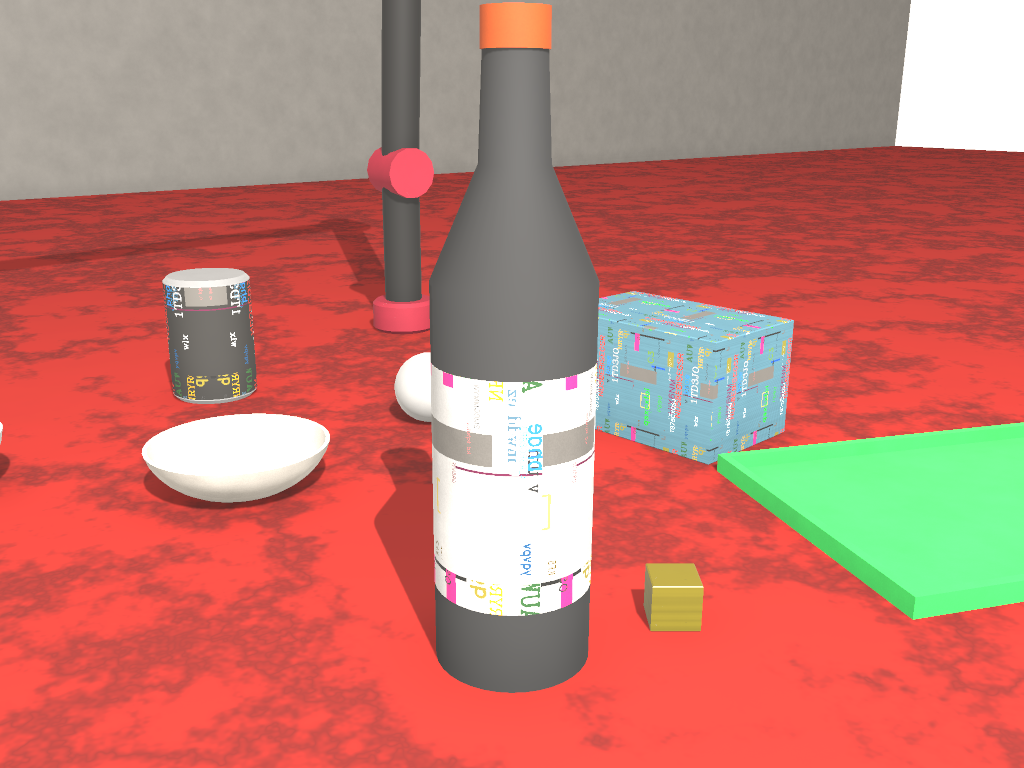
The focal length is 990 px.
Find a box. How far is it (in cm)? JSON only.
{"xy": [690, 374], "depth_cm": 73.4}
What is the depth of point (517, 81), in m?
0.404
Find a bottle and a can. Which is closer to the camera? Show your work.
Bottle: pixel (513, 389), depth ~ 41.7 cm
Can: pixel (210, 334), depth ~ 85.5 cm
Comparison: 41.7 < 85.5
Closer to the camera: bottle
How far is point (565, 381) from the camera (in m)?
0.423
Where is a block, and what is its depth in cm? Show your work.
Location: (673, 597)
Opposite edges: (674, 563), (674, 630)
Size in the image = 630 - 563 = 67 px
True size ~ 3.4 cm
Depth = focal length * true size / size in the image = 990 * 3.4 / 67 = 50.2 cm
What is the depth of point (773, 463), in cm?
73.2
